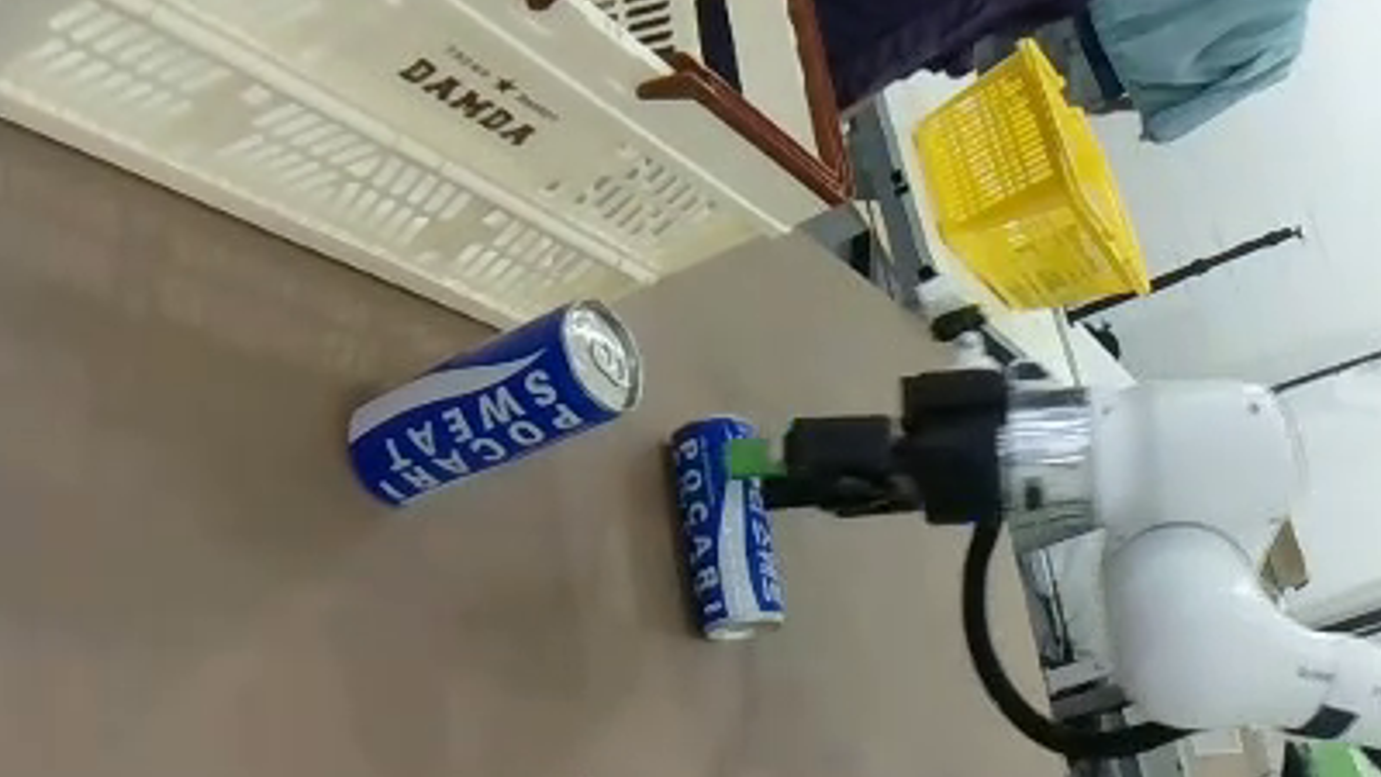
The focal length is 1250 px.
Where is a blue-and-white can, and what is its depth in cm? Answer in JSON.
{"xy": [737, 595], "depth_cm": 73.9}
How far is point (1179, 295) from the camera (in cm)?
481.0
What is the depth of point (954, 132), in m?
1.713
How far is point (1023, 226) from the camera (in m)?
1.688
